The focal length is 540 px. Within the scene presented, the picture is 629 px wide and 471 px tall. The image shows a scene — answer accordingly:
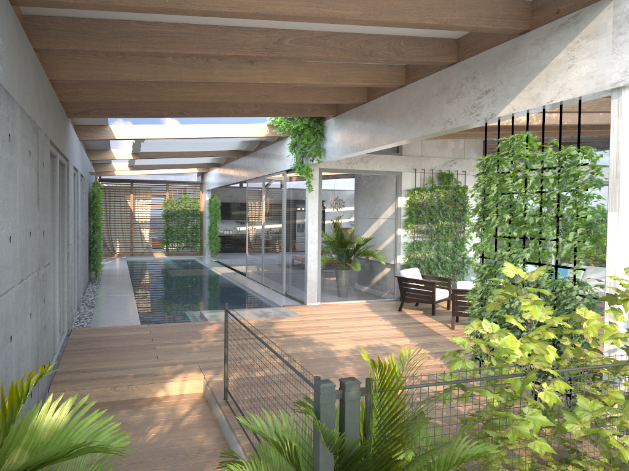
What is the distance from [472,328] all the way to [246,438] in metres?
2.16

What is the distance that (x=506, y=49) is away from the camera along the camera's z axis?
202 inches

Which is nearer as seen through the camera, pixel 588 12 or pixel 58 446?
pixel 58 446

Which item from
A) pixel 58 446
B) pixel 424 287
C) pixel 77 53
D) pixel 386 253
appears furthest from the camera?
pixel 386 253

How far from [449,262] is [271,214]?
14.0 ft

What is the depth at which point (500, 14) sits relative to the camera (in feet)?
15.6

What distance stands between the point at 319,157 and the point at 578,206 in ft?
18.6

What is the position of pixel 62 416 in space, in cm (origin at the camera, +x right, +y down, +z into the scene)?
(-106, 77, 230)

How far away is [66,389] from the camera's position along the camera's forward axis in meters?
5.37

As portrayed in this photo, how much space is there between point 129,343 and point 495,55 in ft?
18.4

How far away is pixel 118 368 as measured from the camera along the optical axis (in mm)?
6052

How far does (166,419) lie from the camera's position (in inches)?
199

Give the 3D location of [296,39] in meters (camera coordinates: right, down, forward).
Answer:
(-0.17, -1.91, 5.29)

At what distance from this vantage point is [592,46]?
421cm

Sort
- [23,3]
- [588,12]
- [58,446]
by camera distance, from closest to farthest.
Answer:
[58,446], [23,3], [588,12]

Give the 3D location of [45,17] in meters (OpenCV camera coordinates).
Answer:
(-2.24, -1.82, 4.54)

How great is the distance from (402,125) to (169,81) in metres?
2.91

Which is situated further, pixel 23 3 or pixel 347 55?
pixel 347 55

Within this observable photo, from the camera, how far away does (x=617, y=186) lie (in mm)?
4058

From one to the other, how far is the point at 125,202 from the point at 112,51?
18.9m

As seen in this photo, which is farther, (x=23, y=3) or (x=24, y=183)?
(x=24, y=183)

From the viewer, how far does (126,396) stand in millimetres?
5559

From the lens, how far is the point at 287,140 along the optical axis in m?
11.7
